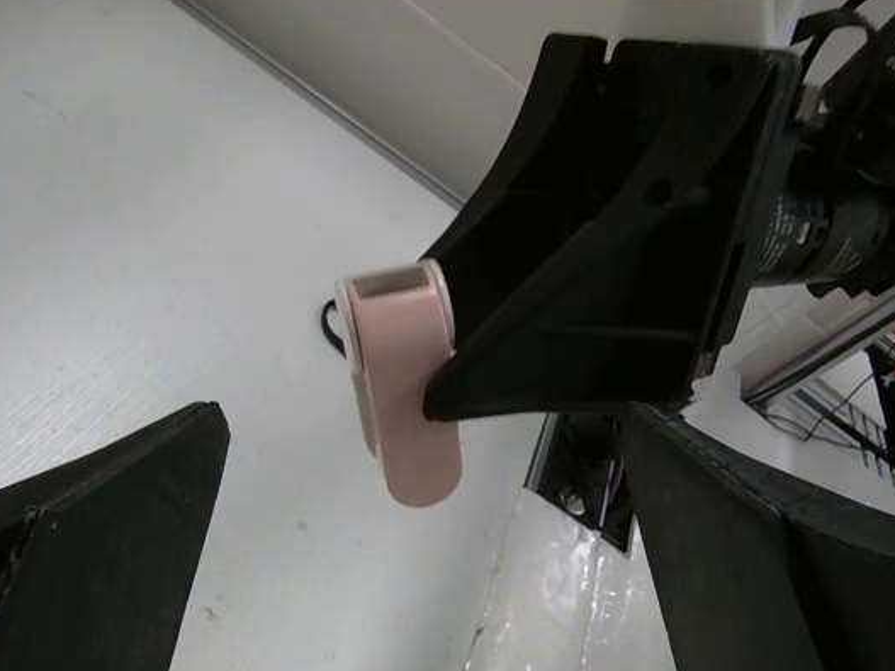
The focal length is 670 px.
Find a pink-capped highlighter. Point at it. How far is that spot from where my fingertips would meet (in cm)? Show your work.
Where the fingertips would meet: pixel (422, 415), depth ≈ 14.9 cm
Pink-capped highlighter: pixel (396, 311), depth ≈ 15.9 cm
Forward = object depth - fingertip depth = 15.9 - 14.9 = 1.0 cm
Right of the fingertips ≈ -0.6 cm
Down from the fingertips ≈ -2.4 cm
Distance = sqrt(forward^2 + right^2 + down^2) = sqrt(1.0^2 + (-0.6)^2 + (-2.4)^2) = 2.7 cm
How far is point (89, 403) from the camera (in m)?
0.468
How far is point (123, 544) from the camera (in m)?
0.104
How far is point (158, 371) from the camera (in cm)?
50.9
